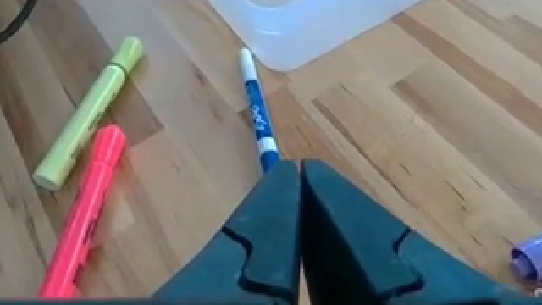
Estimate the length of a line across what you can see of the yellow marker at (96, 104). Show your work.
Actual size ≈ 12.1 cm
Endpoints: (42, 187), (138, 41)
Apparent size = sqrt((138 - 42)^2 + (187 - 41)^2) = 175 px
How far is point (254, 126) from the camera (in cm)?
34.1
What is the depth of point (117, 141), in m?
0.342
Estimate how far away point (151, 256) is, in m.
0.303
